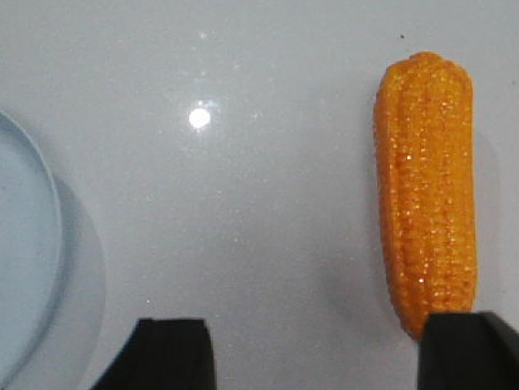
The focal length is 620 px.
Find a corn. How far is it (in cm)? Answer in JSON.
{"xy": [424, 102], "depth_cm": 27.6}
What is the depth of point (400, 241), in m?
0.260
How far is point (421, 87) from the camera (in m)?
0.279
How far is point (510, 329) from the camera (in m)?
0.102
